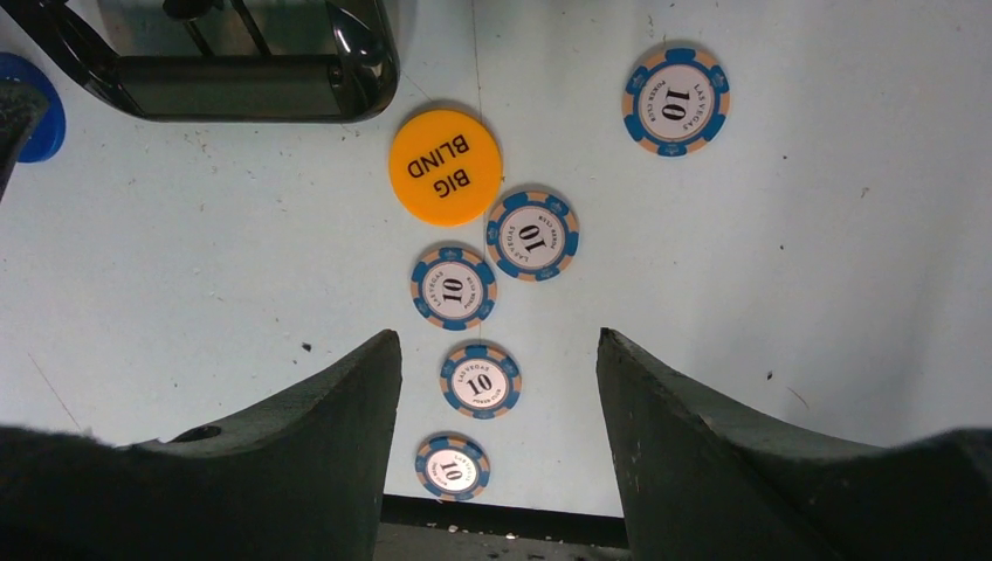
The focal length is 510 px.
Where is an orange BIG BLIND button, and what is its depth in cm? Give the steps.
Pixel: (446, 160)
Endpoints: (445, 110), (445, 226)
Size in pixels = 226 - 110 = 116 px
Actual size ≈ 4.8 cm
Depth = focal length × actual size / size in pixels = 510 × 4.8 / 116 = 21.1 cm
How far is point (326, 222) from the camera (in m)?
0.231
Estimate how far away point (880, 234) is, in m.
0.200
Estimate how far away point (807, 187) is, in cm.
19.8
